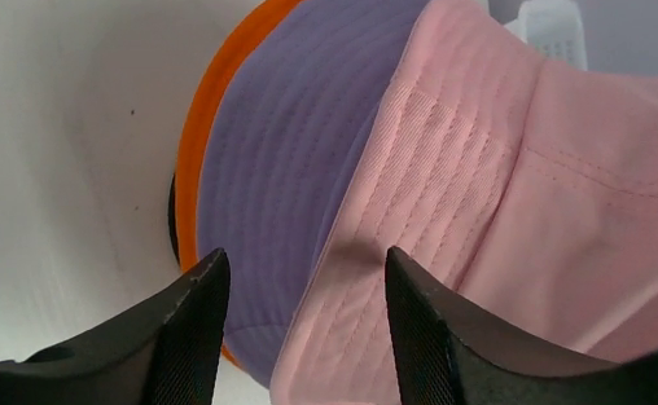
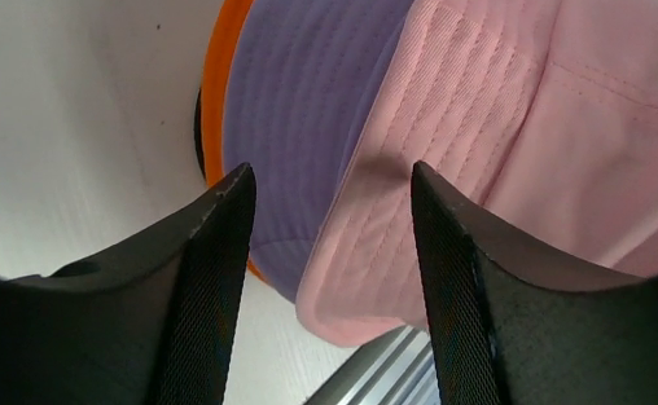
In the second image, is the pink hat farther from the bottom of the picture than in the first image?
yes
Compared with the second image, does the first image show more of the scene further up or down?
up
